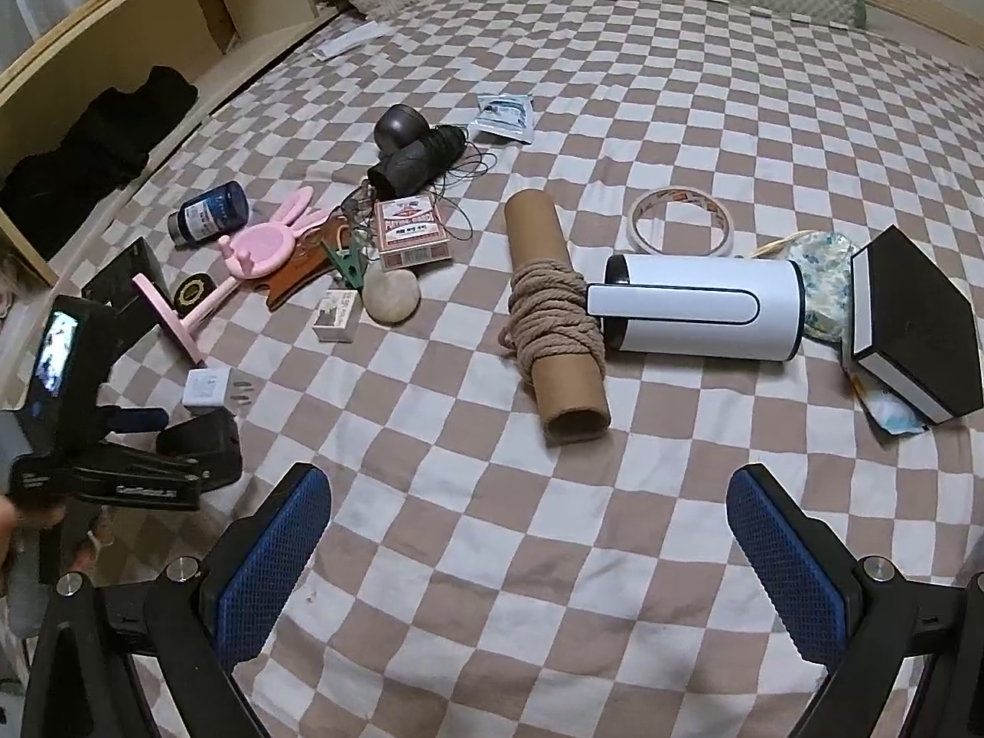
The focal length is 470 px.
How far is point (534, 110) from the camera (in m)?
0.493
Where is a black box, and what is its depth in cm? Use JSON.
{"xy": [915, 332], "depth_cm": 22.7}
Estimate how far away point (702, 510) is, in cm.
24.5
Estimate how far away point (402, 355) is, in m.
0.342
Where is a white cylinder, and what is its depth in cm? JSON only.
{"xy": [672, 305], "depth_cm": 27.0}
